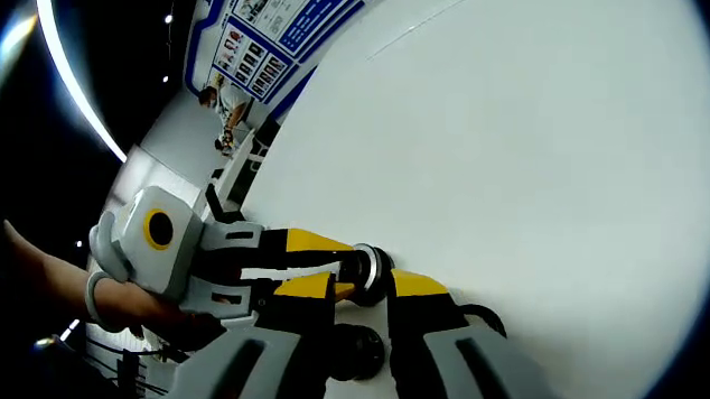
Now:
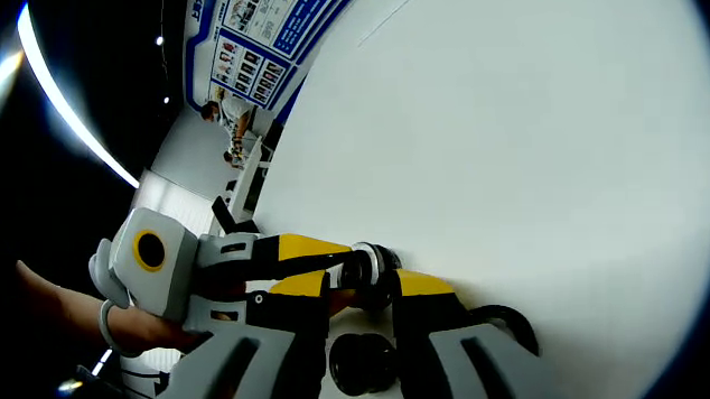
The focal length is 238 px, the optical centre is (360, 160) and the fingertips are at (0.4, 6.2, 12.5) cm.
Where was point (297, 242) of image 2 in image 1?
[305, 237]
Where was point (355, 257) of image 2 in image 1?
[356, 255]
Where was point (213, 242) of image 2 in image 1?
[218, 228]
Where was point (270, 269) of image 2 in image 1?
[275, 258]
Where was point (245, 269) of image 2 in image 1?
[251, 256]
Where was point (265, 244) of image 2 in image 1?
[273, 236]
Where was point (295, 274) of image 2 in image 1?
[298, 266]
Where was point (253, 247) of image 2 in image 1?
[260, 236]
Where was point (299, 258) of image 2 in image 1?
[305, 251]
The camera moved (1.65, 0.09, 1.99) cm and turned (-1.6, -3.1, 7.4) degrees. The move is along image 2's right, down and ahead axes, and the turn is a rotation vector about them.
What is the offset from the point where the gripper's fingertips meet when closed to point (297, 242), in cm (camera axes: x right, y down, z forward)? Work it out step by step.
Match in image 1: (305, 237)
Lens distortion: small
Corrected for the turn = (305, 237) rotated by (1.6, 3.1, -7.4) degrees = (329, 235)
Parallax in x = 329 - 297 = 32 px
Pixels from centre = 329 - 360 = -31 px
Depth = (focal length * move right - pixels from centre * move ahead) / parallax = (238 * 1.65 - (-31) * 1.99) / 32 = (392.7 - (-61.69)) / 32 = 454.39 / 32 = 14.2 cm
Right of the camera: about -4.1 cm
Down from the camera: about 5.2 cm
Offset = (right, down, depth) - fingertips = (-4.1, 5.2, 14.2) - (0.4, 6.2, 12.5) = (-4.5, -1.0, 1.7) cm
Would the fingertips close on that exact spot? no
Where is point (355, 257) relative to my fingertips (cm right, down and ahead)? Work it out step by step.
Match in image 1: (356, 255)
Lens distortion: small
Corrected for the turn = (356, 255) rotated by (1.6, 3.1, -7.4) degrees = (381, 246)
Parallax in x = 381 - 355 = 26 px
Pixels from centre = 381 - 360 = 21 px
Depth = (focal length * move right - pixels from centre * move ahead) / parallax = (238 * 1.65 - 21 * 1.99) / 26 = (392.7 - 41.79) / 26 = 350.91 / 26 = 13.5 cm
Right of the camera: about -0.3 cm
Down from the camera: about 5.8 cm
Offset = (right, down, depth) - fingertips = (-0.3, 5.8, 13.5) - (0.4, 6.2, 12.5) = (-0.7, -0.4, 1.0) cm
Would the fingertips close on that exact spot? maybe
